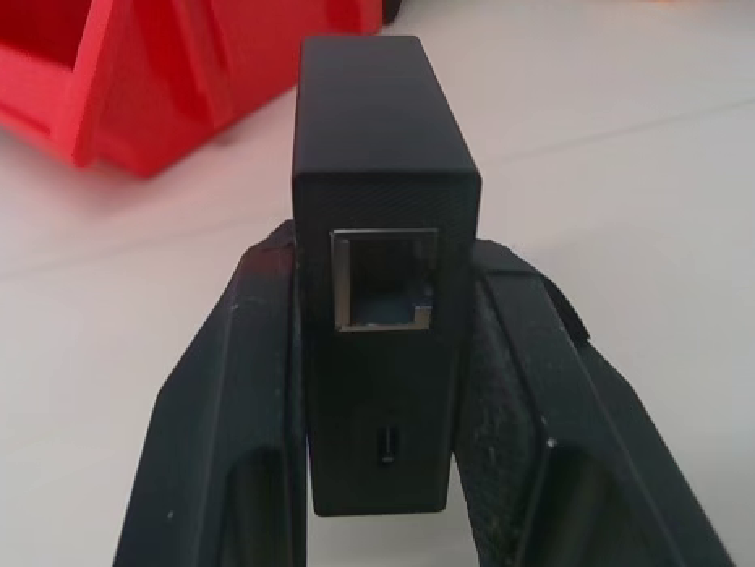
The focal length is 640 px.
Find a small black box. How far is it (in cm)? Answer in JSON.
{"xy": [383, 191], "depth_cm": 7.0}
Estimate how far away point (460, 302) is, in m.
0.073
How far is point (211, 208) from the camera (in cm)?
22.1
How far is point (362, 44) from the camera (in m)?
0.104
